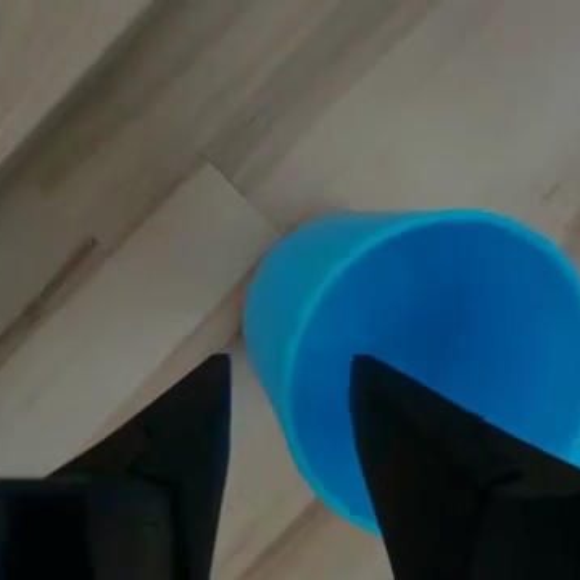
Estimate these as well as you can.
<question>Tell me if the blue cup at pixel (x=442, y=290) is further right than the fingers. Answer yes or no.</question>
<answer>Yes.</answer>
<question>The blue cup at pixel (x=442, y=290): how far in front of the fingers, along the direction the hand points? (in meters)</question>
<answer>~0.077 m.</answer>
